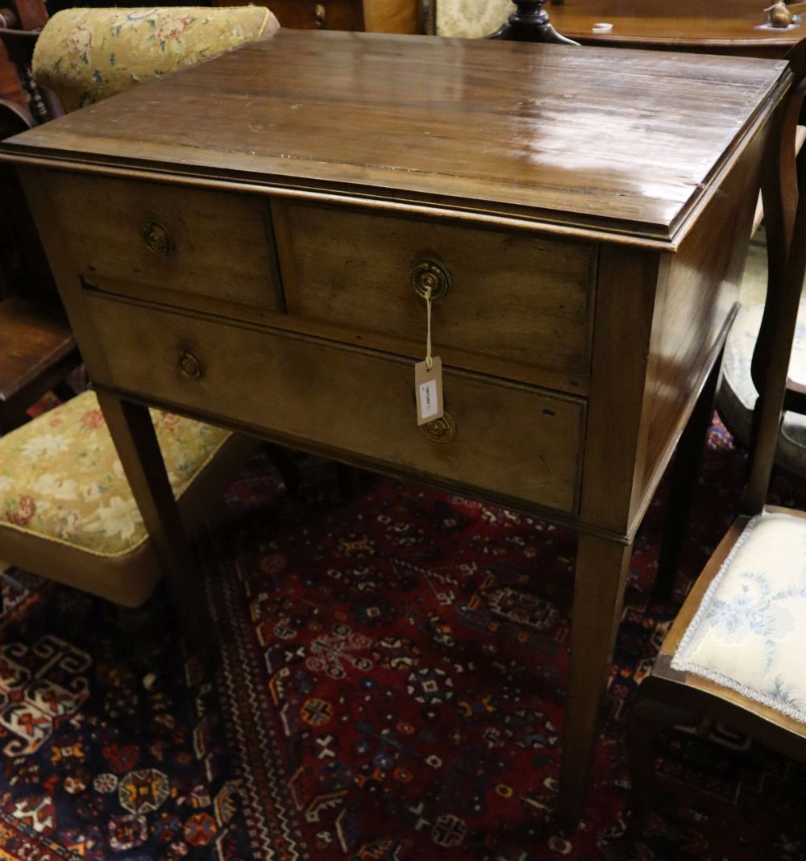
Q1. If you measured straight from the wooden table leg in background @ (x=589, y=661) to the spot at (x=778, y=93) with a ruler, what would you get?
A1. about 0.82 meters

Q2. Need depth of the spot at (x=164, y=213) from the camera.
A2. about 1.70 meters

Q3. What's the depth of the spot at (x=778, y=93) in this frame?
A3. about 1.74 meters

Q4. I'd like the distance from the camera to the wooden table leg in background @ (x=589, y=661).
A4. about 1.78 meters

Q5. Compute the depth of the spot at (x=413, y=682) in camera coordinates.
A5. about 2.33 meters

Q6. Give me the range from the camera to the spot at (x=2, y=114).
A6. about 2.35 meters

